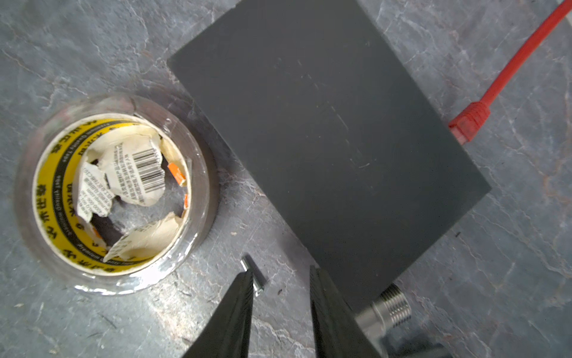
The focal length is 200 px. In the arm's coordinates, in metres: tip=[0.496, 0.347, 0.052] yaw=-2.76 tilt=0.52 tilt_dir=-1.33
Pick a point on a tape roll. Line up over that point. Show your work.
Tape roll: pixel (58, 240)
Spot straight below the gripper: (278, 260)
Offset right in the image ≈ -0.120 m
Offset up in the image ≈ 0.015 m
Image right, in the arm's axes = (cos(yaw), sin(yaw)) = (cos(-2.76), sin(-2.76)) = (-0.928, -0.372)
Image up, in the arm's axes = (-sin(yaw), cos(yaw)) = (0.372, -0.928)
Move = offset right × image right + offset up × image up = -0.120 × (-0.928, -0.372) + 0.015 × (0.372, -0.928) = (0.117, 0.031) m
New position = tip + move = (0.496, 0.347) + (0.117, 0.031) = (0.613, 0.378) m
Length of the move = √(0.117² + 0.031²) = 0.121 m
Lined up to begin with (within 0.02 m)? 0.121 ≥ 0.02, so no
